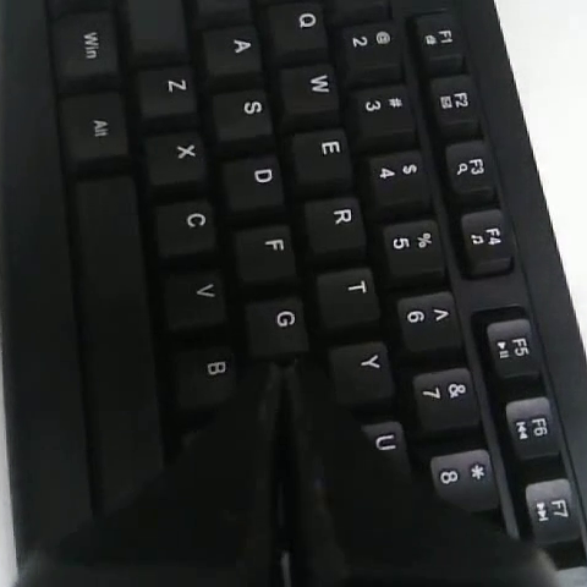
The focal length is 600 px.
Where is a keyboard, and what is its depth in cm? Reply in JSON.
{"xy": [252, 182], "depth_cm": 15.7}
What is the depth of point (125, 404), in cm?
14.6
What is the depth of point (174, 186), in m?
0.156
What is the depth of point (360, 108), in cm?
16.2
